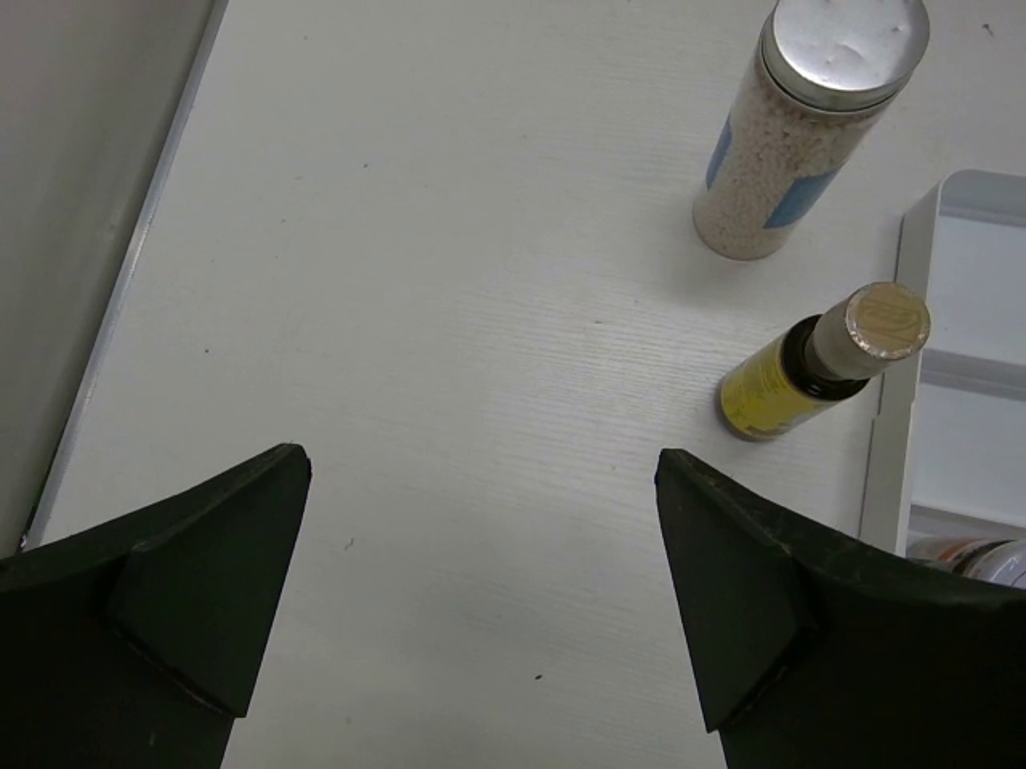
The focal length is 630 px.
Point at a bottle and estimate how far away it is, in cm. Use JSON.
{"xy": [821, 364], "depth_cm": 23.2}
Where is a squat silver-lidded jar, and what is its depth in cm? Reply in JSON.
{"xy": [836, 60], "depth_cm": 23.1}
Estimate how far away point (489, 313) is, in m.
0.379
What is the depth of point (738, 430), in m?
0.349
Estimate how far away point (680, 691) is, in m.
0.325
